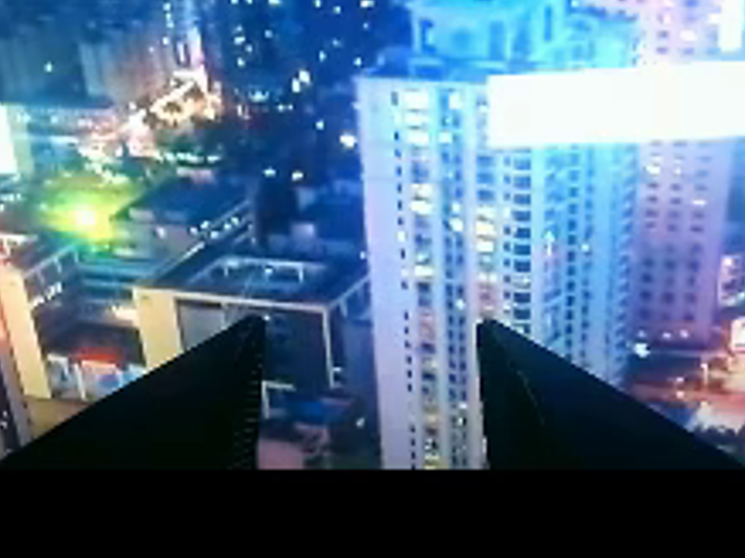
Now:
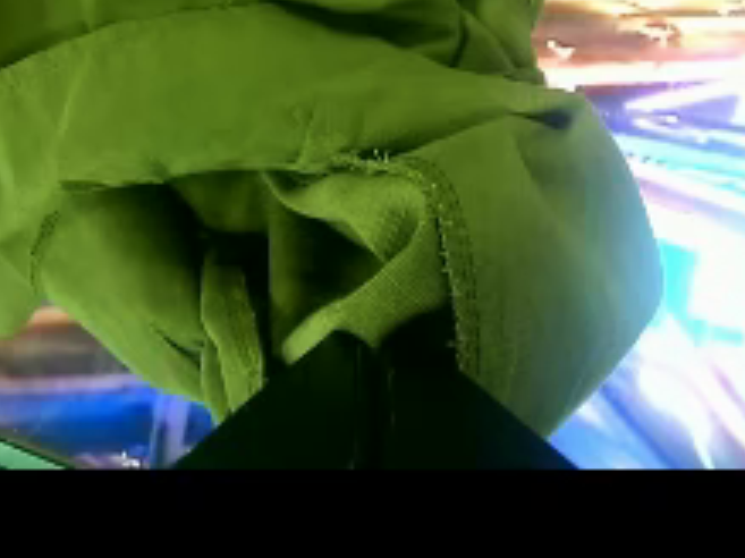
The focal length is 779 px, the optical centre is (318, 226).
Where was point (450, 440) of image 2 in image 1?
on the gripper
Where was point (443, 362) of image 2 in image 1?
on the gripper
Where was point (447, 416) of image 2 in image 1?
on the gripper
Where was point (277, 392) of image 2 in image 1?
on the gripper
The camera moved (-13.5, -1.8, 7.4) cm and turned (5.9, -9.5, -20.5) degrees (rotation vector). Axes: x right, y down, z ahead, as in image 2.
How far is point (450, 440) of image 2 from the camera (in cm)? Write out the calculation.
Match in image 1: it moves with the camera, so can't triangulate
Estimated depth ≈ 10.8 cm
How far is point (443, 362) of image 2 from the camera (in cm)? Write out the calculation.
Match in image 1: it moves with the camera, so can't triangulate
Estimated depth ≈ 12.9 cm
